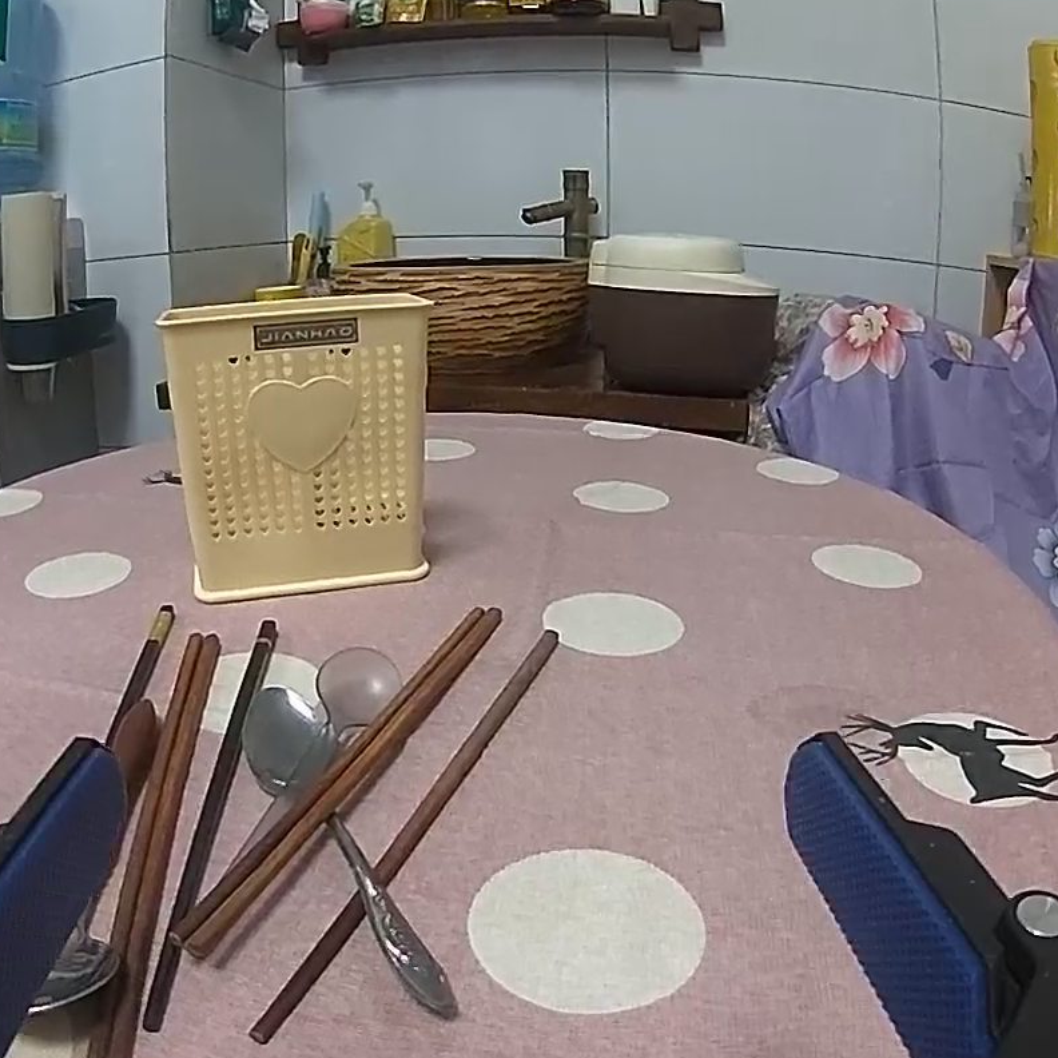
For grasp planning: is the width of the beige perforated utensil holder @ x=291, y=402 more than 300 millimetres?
No.

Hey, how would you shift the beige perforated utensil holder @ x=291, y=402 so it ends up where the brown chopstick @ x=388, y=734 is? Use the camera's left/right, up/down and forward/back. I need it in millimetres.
Right by 57 millimetres, down by 141 millimetres, back by 106 millimetres.

